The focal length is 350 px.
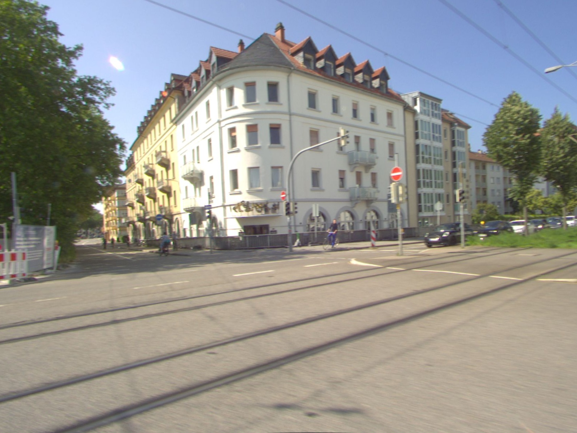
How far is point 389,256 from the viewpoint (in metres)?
15.5

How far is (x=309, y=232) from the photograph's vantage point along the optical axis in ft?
87.7

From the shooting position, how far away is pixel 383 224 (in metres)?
37.1

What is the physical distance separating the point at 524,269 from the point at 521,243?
1202cm

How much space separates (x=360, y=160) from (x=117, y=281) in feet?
87.2

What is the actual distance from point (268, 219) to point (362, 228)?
10.8 m

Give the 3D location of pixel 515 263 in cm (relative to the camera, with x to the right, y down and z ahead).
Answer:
(731, 146, 1095)

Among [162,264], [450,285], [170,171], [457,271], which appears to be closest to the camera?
[450,285]

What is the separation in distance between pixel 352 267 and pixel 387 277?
2.48 m

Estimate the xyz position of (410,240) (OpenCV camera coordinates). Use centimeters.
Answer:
(1023, 197, 2918)

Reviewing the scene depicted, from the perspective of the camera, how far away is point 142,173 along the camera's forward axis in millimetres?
66946

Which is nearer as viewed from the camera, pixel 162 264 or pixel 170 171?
pixel 162 264

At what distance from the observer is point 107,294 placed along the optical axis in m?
8.42

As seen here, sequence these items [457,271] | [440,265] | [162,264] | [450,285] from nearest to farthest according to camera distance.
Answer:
[450,285] → [457,271] → [440,265] → [162,264]

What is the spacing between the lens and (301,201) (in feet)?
99.8

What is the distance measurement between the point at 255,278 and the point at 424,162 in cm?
3628

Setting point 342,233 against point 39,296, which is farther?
point 342,233

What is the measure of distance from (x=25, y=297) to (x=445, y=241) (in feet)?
62.5

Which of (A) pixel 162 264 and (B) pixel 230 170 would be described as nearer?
(A) pixel 162 264

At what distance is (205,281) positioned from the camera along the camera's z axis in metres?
9.98

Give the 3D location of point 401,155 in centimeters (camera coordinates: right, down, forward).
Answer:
(1277, -664, 3942)

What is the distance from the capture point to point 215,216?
3335 cm

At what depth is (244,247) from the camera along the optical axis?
85.1ft
